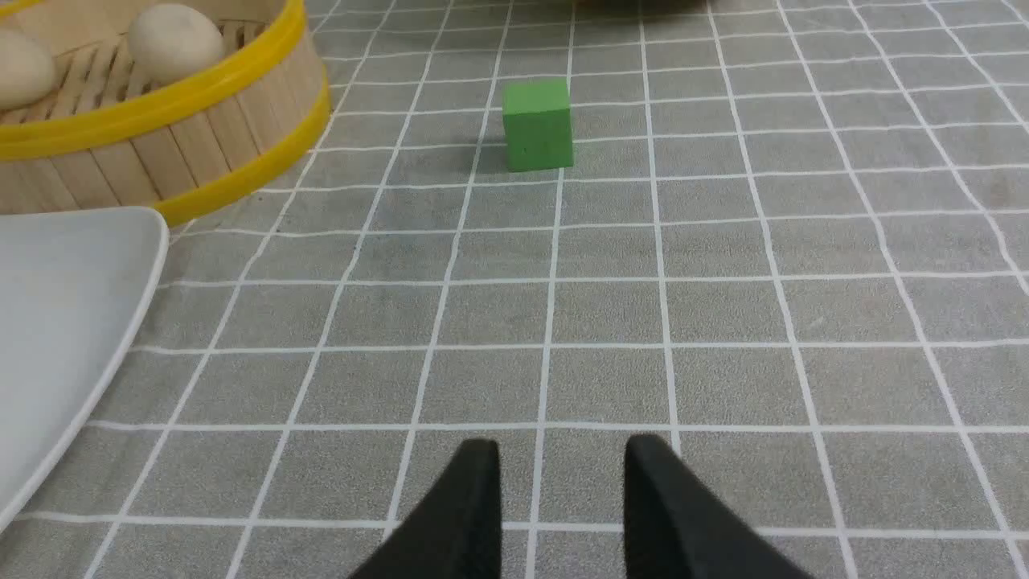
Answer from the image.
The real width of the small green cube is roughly 1.3 inches.
